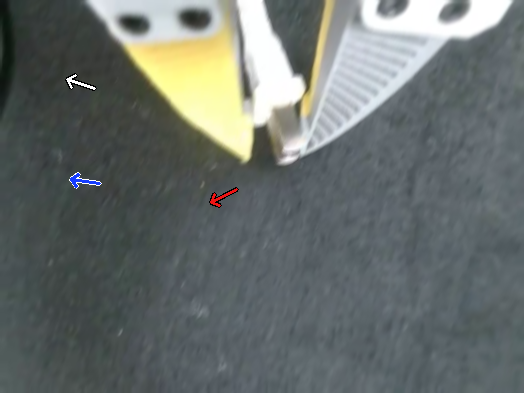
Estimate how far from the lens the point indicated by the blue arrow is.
About 12.6 cm

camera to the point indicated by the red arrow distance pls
About 12.2 cm

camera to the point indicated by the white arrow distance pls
About 13.0 cm

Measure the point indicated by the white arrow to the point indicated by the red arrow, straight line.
About 6.7 cm

